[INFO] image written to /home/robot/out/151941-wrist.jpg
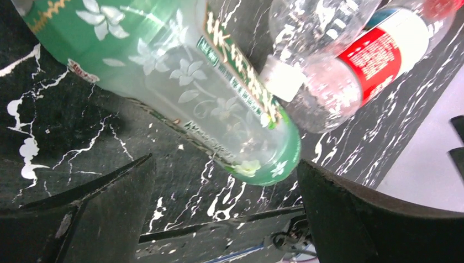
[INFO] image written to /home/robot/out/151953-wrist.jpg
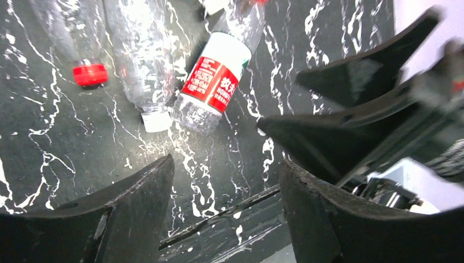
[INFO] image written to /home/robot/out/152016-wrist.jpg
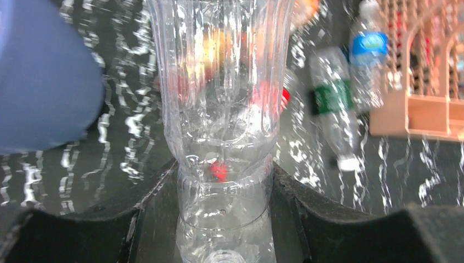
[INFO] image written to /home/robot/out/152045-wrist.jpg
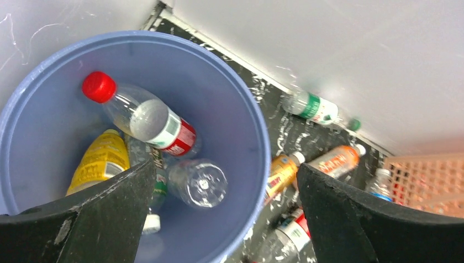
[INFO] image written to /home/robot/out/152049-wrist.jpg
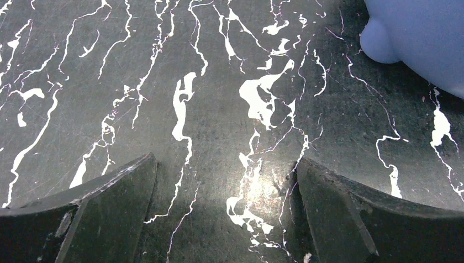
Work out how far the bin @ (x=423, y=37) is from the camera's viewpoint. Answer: Approx. 13.2 cm.
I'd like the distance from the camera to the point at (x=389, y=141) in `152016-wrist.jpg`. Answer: Approx. 50.3 cm.
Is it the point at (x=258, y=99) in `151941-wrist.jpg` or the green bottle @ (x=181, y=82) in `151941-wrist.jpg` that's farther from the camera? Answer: The point at (x=258, y=99) in `151941-wrist.jpg`.
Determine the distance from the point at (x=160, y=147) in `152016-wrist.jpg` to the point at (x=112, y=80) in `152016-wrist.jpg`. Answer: Approx. 15.0 cm.
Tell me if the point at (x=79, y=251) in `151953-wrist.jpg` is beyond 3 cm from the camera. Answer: Yes.
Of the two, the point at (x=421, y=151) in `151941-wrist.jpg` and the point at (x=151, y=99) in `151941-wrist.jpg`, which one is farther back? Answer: The point at (x=421, y=151) in `151941-wrist.jpg`.
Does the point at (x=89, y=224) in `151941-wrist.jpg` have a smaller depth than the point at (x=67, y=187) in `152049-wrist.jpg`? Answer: Yes.
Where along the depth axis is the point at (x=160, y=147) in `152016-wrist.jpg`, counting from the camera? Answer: Approx. 43.3 cm.
